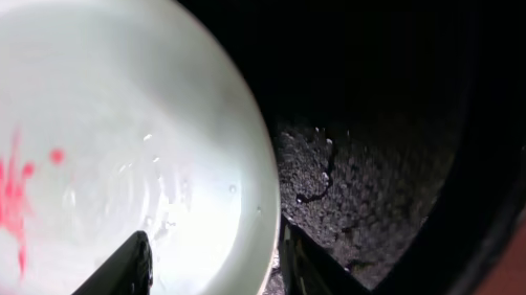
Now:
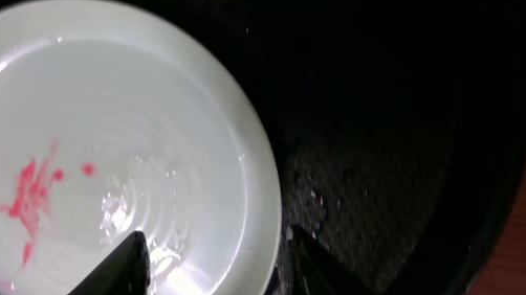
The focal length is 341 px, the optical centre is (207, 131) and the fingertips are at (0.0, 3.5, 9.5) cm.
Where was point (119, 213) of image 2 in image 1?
[101, 198]
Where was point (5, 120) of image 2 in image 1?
out of view
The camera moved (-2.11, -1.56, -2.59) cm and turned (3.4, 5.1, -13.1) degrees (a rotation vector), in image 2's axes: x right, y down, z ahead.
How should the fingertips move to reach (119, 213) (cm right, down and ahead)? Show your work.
Same point in image 1: (101, 198)
Lens distortion: small
Corrected for the turn = (101, 198) rotated by (-3.4, -5.1, 13.1) degrees = (50, 191)
Shift in x = 50 - 119 = -69 px
Pixels from centre = 50 - 207 = -157 px
Depth = (focal length * move right - pixels from centre * move ahead) / shift = (341 * (-2.11) - (-157) * (-2.59)) / (-69) = (-719.51 - 406.63) / (-69) = -1126.14 / (-69) = 16.3 cm
Right of the camera = (x - centre x) * depth / focal length = (119 - 207) * 16.3 / 341 = -4.2 cm
Down from the camera = (y - centre y) * depth / focal length = (213 - 131) * 16.3 / 341 = 3.9 cm
Offset = (right, down, depth) - fingertips = (-4.2, 3.9, 16.3) - (0.0, 3.5, 9.5) = (-4.2, 0.4, 6.8) cm
Is that point where the fingertips would close? no
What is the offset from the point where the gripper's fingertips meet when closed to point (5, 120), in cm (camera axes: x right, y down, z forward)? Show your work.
Same point in image 1: out of view, so can't triangulate
Depth ≈ 16.7 cm
Right of the camera = (x - centre x) * depth / focal length = (5 - 207) * 16.7 / 341 = -9.9 cm
Down from the camera = (y - centre y) * depth / focal length = (120 - 131) * 16.7 / 341 = -0.5 cm
Offset = (right, down, depth) - fingertips = (-9.9, -0.5, 16.7) - (0.0, 3.5, 9.5) = (-9.9, -4.0, 7.2) cm
Is that point where the fingertips would close? no
